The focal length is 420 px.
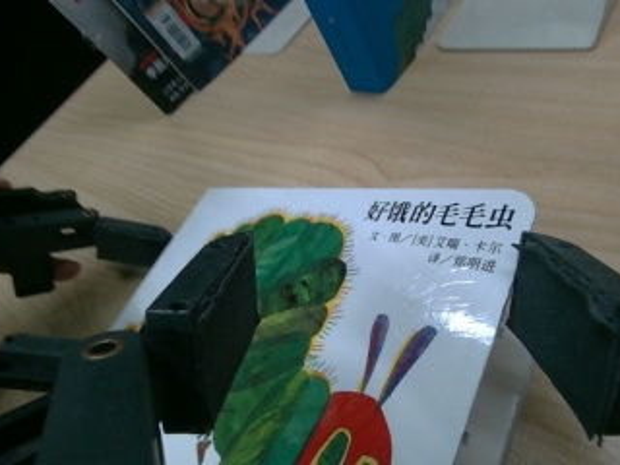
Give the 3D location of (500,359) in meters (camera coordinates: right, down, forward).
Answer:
(0.058, 0.038, 0.122)

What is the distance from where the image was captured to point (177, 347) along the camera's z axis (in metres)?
0.07

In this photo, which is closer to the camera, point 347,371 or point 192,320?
point 192,320

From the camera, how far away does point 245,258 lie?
0.09 metres

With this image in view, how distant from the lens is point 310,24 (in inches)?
12.95

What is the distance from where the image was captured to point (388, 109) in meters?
0.23

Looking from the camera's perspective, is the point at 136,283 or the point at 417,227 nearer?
the point at 417,227

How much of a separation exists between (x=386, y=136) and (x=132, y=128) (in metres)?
0.25

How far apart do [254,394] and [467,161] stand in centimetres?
13.2

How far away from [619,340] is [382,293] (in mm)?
68

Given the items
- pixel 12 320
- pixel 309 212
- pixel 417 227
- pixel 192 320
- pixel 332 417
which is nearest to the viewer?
pixel 192 320

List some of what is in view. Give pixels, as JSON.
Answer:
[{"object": "printed title", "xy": [436, 216]}]

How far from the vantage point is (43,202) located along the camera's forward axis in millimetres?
228

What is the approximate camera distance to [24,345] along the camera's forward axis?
6.25 inches

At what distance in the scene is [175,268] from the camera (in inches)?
8.30

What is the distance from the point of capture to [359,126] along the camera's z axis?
0.23 m

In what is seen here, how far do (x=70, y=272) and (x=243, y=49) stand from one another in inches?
8.76

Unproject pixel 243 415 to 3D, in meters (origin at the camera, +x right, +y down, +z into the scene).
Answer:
(-0.020, 0.055, 0.129)
